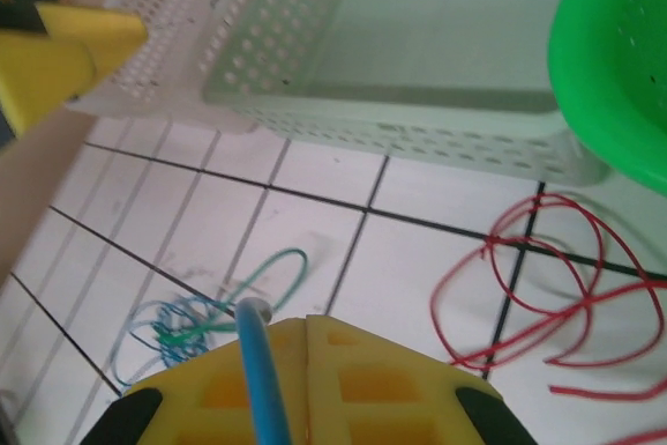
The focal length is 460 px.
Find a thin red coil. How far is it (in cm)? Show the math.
Location: (553, 320)
Edges: (545, 193), (549, 363)
Size in pixels = √((549 − 545)² + (363 − 193)²) = 170 px
Actual size ≈ 8.3 cm
Depth = focal length × actual size / size in pixels = 460 × 8.3 / 170 = 22.5 cm
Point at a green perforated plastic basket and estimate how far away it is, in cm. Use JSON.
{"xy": [609, 31], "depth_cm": 16.0}
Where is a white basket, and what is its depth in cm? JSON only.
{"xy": [381, 23], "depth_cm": 36.9}
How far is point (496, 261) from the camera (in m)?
0.236
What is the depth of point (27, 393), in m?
0.459
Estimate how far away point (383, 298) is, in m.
0.267
